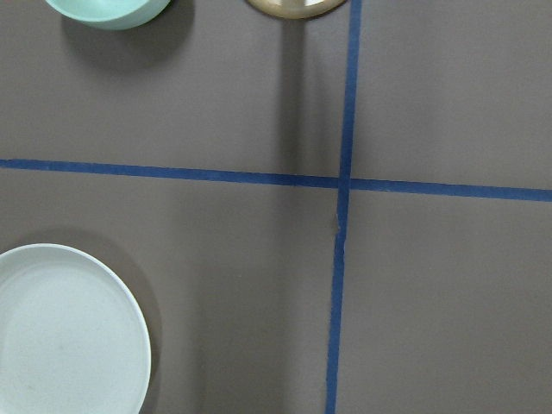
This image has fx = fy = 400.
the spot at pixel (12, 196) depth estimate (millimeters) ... 397
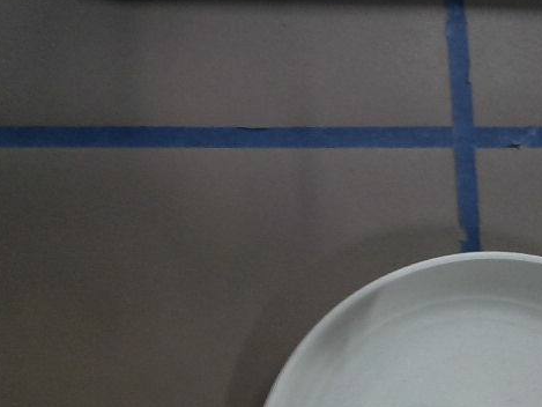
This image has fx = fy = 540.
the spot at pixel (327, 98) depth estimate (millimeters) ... 250
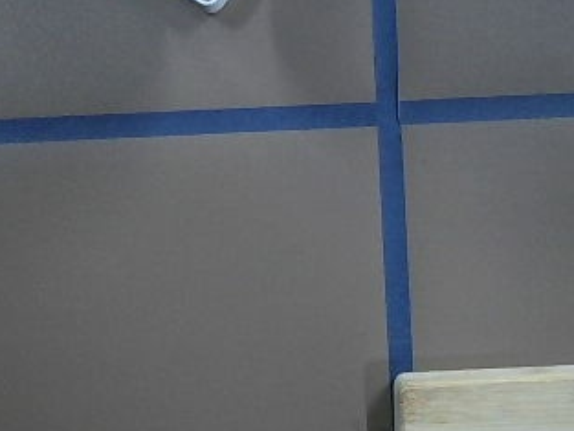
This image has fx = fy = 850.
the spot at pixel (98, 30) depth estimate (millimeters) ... 351
